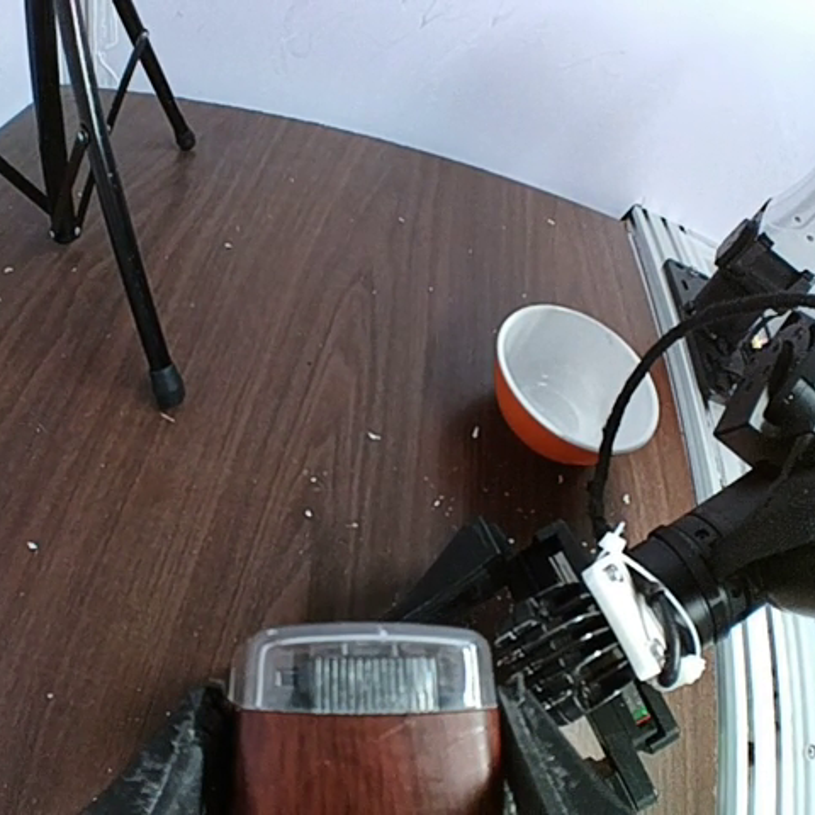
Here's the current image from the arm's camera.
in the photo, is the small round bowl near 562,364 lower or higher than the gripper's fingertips Higher
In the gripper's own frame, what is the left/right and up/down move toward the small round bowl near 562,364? Right 14.0 centimeters, down 3.5 centimeters
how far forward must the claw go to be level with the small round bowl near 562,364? 30.1 centimeters
